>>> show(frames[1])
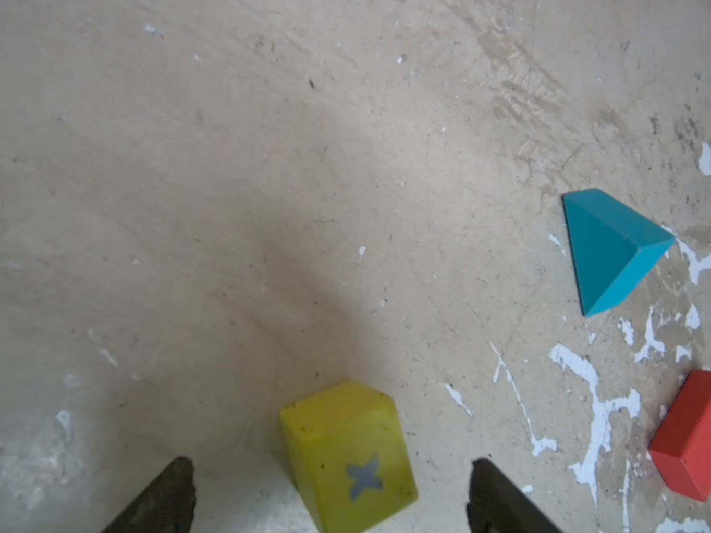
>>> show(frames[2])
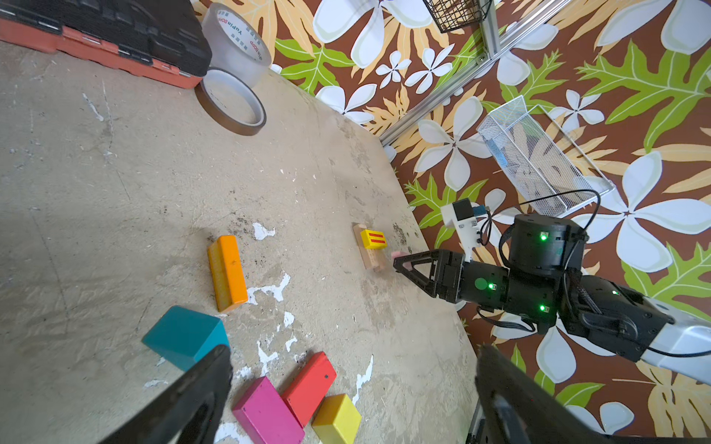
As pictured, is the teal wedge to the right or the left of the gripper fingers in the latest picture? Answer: Left
